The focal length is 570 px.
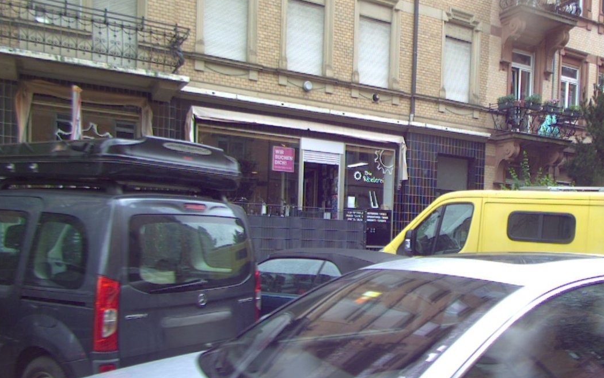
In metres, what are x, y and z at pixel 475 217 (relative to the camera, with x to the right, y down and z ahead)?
(2.25, 0.35, 7.15)

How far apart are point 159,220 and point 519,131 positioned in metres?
14.9

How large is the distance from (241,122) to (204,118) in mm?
918

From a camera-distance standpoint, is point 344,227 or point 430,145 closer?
point 344,227

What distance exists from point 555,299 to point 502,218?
17.7 ft

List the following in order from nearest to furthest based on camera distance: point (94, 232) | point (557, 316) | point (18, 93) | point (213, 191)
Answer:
point (557, 316), point (94, 232), point (213, 191), point (18, 93)

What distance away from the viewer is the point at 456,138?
17074 mm

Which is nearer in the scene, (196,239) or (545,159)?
(196,239)

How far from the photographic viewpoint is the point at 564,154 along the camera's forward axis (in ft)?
63.0

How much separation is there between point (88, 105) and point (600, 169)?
1408cm

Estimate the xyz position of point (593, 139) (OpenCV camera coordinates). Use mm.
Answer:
(8405, -1389, 15729)

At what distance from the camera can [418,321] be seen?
10.6 feet

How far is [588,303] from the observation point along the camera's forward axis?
194cm

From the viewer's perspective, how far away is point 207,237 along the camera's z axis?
15.4 feet

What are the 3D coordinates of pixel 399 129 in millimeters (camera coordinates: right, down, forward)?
(2833, -1625, 16379)

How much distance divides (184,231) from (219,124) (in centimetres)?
937

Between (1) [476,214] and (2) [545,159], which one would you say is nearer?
(1) [476,214]

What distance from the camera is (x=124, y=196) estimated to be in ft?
13.7

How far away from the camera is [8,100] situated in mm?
12445

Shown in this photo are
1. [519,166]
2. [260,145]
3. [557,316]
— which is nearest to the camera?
[557,316]

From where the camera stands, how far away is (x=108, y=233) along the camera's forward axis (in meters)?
3.98

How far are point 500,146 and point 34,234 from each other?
15.5m

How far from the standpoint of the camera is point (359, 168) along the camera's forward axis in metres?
19.7
